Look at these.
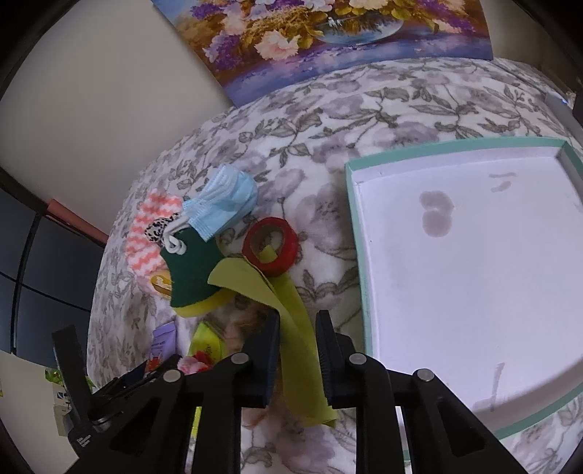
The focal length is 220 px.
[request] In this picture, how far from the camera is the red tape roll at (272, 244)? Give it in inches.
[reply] 8.8 inches
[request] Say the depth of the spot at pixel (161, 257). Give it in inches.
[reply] 9.3 inches
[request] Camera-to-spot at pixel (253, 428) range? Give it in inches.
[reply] 6.3 inches
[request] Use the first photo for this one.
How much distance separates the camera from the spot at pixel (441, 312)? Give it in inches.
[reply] 5.2 inches
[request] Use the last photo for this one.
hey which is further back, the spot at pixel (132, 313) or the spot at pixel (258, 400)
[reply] the spot at pixel (132, 313)
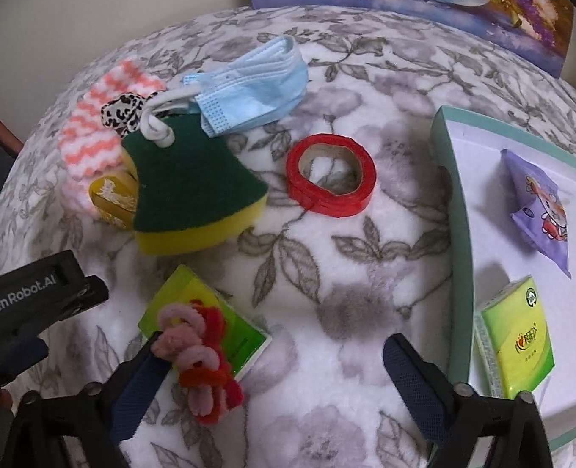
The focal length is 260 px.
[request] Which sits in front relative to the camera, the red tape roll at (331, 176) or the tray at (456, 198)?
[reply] the tray
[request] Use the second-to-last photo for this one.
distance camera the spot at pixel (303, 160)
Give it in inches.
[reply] 9.8 inches
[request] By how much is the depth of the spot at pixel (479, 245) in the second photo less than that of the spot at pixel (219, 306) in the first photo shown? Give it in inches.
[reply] 2.9 inches
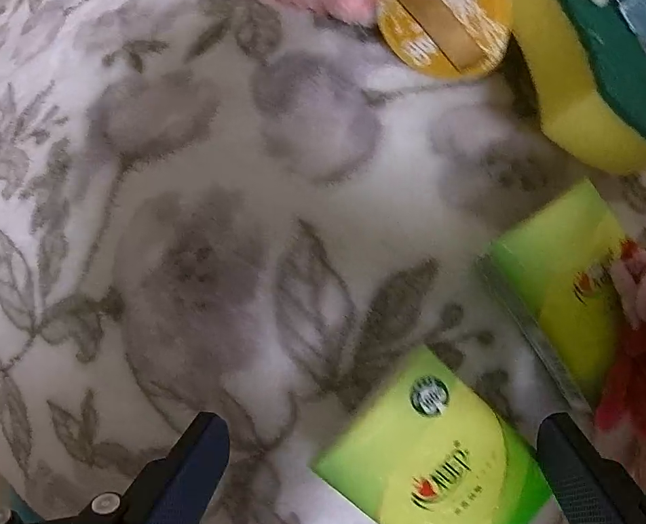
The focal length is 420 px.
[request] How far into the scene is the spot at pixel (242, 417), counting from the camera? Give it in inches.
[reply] 5.1 inches
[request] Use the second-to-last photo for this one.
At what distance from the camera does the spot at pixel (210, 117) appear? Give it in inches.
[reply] 5.7 inches
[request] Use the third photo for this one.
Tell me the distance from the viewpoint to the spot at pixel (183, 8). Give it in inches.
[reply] 6.9 inches
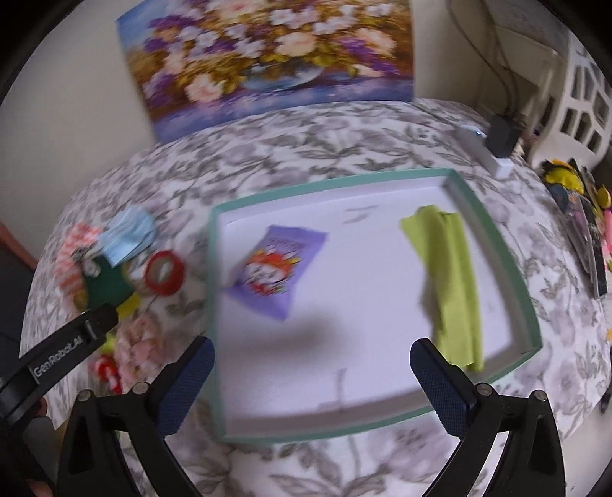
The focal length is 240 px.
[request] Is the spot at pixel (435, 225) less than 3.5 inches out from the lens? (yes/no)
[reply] no
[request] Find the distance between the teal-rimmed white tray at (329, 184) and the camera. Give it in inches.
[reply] 9.5 inches
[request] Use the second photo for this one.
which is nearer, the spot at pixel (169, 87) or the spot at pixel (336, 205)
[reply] the spot at pixel (336, 205)
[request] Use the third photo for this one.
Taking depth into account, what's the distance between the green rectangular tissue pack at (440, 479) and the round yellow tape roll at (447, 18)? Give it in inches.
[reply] 6.0 inches
